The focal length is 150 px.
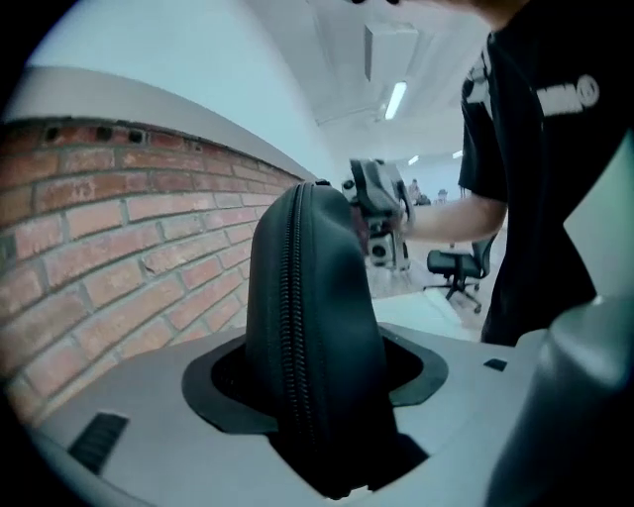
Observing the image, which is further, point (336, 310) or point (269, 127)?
point (269, 127)

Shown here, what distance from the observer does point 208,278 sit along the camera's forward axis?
32.4 cm

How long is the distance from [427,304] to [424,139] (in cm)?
458.3

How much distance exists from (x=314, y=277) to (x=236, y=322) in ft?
1.293

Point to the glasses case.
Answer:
(307,277)

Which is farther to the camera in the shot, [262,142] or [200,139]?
[262,142]

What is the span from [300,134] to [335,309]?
1240 mm

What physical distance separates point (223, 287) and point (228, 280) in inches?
1.04

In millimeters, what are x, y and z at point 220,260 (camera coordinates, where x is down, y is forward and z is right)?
(26, 370, -259)

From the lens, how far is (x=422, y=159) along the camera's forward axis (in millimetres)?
3301

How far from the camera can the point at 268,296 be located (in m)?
0.092

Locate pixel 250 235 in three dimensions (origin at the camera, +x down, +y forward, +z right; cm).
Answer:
(-5.8, 50.7, -23.1)

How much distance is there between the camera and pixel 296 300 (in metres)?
0.087

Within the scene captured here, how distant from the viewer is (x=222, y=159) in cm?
41.8

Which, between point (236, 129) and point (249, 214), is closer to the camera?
point (236, 129)

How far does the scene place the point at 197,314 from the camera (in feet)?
0.892

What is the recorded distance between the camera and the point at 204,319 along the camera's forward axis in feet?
0.934

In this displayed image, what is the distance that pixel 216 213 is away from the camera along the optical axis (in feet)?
1.257
